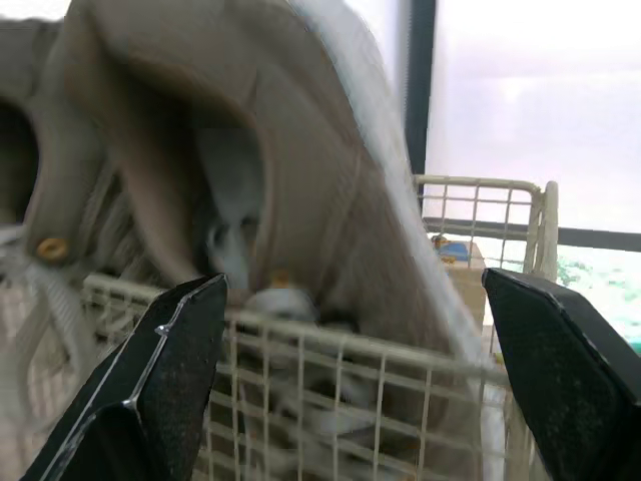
Measured in 3D, the distance from point (290,381) to point (548,412) is 7.7 centimetres.
With point (274,186) set to zero depth, point (35,220) sits at 3.0 centimetres.
The depth of point (123,29) exceeds that of point (522,340) by 2.4 centimetres.
The depth of point (290,381) is 12.8 centimetres.
In terms of distance to the camera, between point (548,412) and point (362,181) the larger belongs to point (362,181).
